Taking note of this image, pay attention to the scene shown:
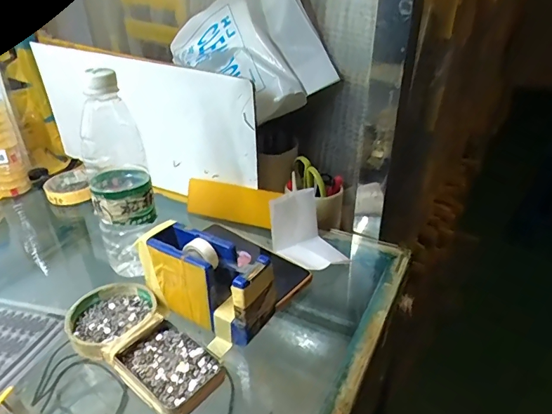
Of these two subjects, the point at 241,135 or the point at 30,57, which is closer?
the point at 241,135

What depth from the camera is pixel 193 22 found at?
61.9cm

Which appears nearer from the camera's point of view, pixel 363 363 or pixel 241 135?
pixel 363 363

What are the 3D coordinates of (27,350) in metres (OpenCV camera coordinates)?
(-0.235, 0.135, 0.390)

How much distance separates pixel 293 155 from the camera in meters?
0.63

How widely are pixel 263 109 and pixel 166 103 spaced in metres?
0.14

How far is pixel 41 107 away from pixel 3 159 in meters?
0.14

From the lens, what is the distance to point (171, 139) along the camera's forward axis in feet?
2.03

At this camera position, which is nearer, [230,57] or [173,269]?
[173,269]

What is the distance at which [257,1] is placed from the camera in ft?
1.90

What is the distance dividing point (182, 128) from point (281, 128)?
173 mm

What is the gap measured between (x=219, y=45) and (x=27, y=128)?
41.5 cm

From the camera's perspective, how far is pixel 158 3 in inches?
28.43

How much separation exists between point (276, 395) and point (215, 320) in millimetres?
227

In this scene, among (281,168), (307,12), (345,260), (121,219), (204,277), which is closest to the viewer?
(204,277)

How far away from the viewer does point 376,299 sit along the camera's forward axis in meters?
0.45

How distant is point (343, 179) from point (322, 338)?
238mm

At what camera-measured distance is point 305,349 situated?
602 millimetres

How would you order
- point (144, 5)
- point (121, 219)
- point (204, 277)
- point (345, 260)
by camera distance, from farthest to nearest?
point (144, 5) > point (345, 260) > point (121, 219) > point (204, 277)

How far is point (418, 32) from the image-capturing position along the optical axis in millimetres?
460

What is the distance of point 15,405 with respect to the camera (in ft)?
1.56

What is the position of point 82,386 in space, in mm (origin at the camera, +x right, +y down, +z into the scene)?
(-262, 244, 560)

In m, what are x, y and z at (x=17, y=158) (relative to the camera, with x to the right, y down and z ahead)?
(-0.412, -0.077, 0.659)
